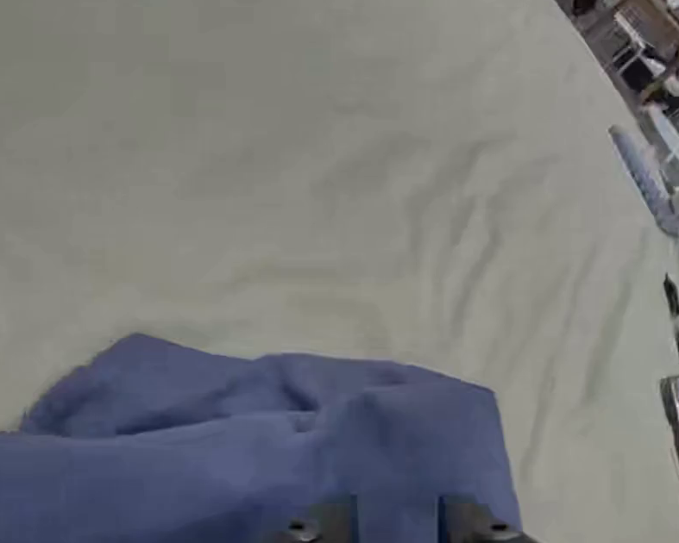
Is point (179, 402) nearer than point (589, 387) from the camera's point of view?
Yes

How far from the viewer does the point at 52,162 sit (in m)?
0.221

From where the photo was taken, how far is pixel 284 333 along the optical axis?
24.7cm

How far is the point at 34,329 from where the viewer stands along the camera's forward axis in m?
0.185

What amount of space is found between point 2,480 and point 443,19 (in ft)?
1.961

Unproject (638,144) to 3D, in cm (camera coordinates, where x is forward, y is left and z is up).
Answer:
(76.5, -53.8, 23.8)

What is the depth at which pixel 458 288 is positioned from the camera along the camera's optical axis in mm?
327

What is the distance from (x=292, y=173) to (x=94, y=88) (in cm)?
13.1

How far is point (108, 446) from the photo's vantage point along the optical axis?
6.51 inches

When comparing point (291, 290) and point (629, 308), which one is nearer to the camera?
point (291, 290)

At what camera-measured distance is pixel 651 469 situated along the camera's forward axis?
356 millimetres

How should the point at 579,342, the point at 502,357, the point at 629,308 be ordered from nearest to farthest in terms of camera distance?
the point at 502,357 < the point at 579,342 < the point at 629,308

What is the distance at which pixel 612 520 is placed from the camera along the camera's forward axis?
30.2 centimetres

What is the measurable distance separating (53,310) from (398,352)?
0.182m

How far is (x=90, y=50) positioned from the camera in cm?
26.1

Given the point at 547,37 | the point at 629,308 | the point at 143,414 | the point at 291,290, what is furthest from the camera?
the point at 547,37

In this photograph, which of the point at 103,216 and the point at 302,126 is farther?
the point at 302,126

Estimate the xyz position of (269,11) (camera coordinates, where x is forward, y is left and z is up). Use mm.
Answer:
(366, 61, 212)

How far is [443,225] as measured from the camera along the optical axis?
13.79 inches

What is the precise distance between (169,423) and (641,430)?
0.397 m

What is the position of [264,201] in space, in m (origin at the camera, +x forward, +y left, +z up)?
(0.278, 0.043, 0.040)

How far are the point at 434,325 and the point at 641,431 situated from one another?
0.248m

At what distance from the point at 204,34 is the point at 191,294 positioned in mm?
200
